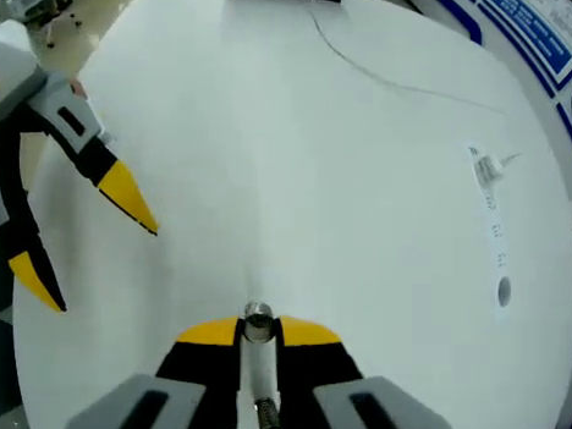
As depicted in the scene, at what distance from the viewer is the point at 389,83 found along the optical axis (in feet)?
1.056

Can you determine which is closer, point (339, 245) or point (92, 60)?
point (339, 245)

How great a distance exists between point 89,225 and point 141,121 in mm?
124

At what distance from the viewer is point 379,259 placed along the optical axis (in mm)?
232

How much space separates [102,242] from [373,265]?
0.250 meters

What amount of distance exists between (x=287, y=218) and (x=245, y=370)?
5.41 inches

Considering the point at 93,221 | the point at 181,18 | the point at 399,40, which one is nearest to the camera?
the point at 93,221

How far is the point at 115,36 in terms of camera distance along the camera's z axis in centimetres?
27.3

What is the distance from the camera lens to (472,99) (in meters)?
0.373

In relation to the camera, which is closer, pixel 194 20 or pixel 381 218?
pixel 381 218

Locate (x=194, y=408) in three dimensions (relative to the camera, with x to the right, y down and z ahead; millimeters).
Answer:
(-20, 47, 46)

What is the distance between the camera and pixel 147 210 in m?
0.133

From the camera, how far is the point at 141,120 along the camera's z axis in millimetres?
233

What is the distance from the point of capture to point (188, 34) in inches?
11.47

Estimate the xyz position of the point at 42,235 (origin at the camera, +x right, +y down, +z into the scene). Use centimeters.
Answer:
(-24.4, 2.7, 17.2)

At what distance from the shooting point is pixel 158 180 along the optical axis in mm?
216

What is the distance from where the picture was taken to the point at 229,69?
0.907ft

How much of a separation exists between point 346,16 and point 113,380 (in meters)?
0.636

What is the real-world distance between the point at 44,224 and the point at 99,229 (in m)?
0.076

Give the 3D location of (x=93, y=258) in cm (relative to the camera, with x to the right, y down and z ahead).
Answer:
(-17.0, 4.3, 18.1)

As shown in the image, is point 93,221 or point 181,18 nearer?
point 93,221

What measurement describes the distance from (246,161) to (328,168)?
0.081 meters

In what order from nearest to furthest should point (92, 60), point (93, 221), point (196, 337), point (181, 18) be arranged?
point (196, 337) → point (93, 221) → point (92, 60) → point (181, 18)
